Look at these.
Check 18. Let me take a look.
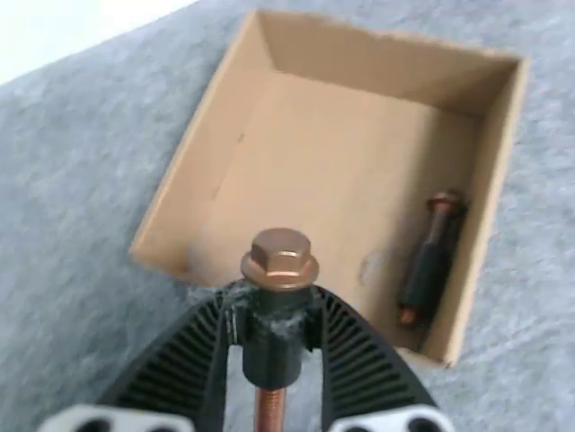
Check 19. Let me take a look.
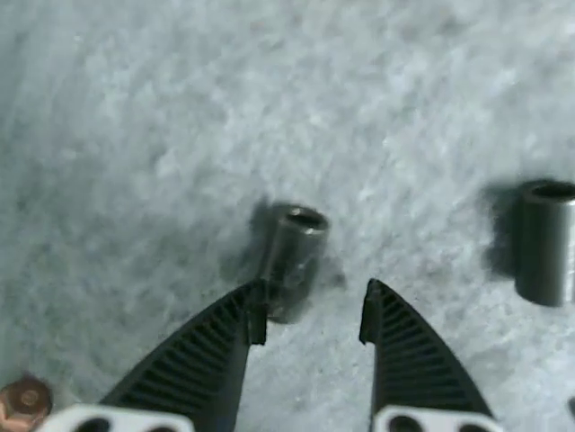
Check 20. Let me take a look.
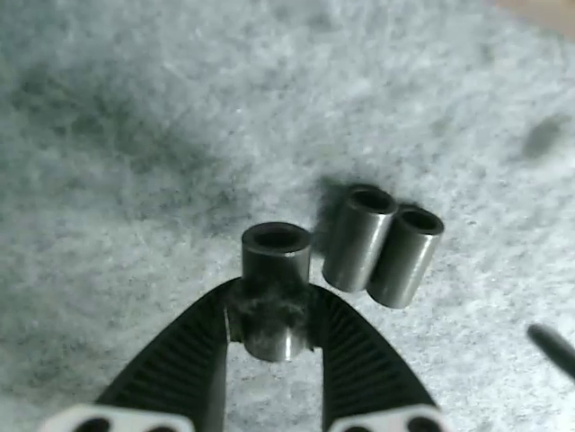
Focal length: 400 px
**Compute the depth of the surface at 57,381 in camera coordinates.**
183mm.

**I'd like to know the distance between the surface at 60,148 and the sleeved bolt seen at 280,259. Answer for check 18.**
258mm.

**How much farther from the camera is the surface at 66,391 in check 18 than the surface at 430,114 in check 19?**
113mm.

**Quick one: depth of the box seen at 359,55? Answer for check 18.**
238mm.

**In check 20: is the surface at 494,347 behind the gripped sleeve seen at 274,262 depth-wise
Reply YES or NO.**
YES.

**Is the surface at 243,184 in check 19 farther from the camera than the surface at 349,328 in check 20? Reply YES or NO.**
YES.

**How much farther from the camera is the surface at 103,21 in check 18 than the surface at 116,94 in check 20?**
185mm.

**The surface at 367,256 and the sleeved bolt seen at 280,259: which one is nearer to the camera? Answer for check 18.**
The sleeved bolt seen at 280,259.

